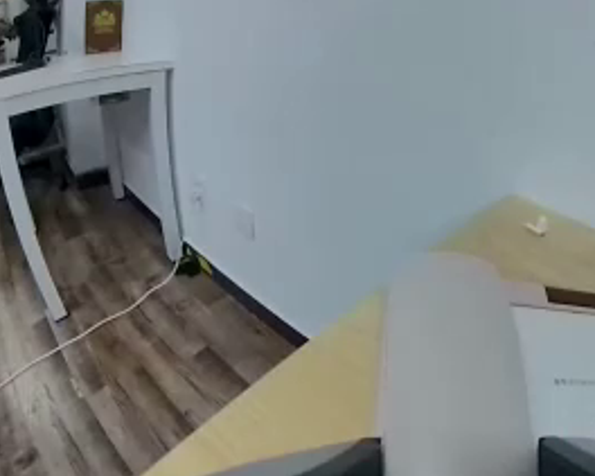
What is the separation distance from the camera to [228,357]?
3.858 feet

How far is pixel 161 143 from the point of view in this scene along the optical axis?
1383 millimetres

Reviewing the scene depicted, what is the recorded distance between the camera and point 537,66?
38.0cm

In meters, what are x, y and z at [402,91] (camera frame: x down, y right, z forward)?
(-0.264, 0.166, 0.574)

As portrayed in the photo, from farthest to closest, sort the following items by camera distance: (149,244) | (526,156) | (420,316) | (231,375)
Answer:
(149,244) → (231,375) → (526,156) → (420,316)

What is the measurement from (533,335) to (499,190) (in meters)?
0.429

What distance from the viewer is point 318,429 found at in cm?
17.9

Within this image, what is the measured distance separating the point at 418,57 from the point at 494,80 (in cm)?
14.6

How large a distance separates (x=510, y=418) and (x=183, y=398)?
114.8 cm

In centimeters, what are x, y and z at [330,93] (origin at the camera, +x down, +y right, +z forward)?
(-29.7, 5.2, 71.0)

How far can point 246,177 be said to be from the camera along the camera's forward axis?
3.449 feet

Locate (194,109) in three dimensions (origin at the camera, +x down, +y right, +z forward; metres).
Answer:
(-0.410, -0.349, 1.183)

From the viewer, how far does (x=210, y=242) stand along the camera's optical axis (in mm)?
1409

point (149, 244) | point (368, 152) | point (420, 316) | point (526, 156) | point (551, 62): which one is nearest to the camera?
point (420, 316)

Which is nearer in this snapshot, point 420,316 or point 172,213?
point 420,316

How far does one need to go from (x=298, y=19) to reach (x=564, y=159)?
24.52 inches

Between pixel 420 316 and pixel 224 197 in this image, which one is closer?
pixel 420 316

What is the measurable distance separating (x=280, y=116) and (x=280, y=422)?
77.3cm

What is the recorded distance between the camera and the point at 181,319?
134.1 centimetres

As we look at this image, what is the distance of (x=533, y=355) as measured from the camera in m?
0.119

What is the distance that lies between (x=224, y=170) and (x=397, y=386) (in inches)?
43.55

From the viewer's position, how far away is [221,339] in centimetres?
124.3

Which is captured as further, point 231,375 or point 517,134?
point 231,375
